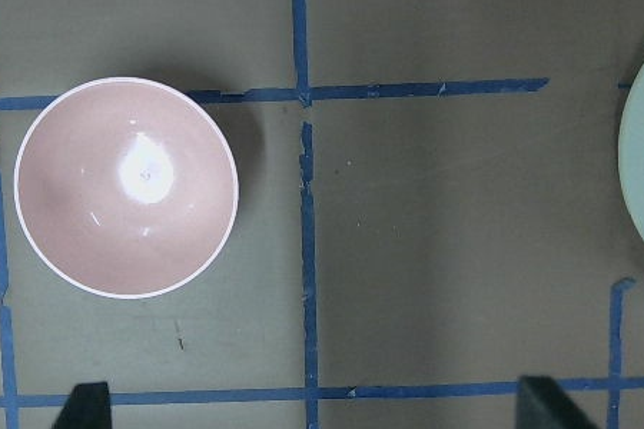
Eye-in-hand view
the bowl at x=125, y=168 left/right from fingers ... 11 centimeters to the left
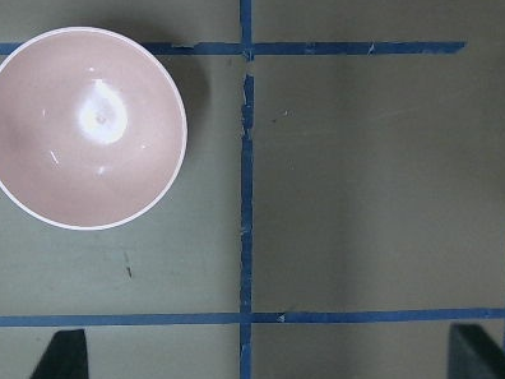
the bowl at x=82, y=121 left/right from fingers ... 13 centimeters to the left
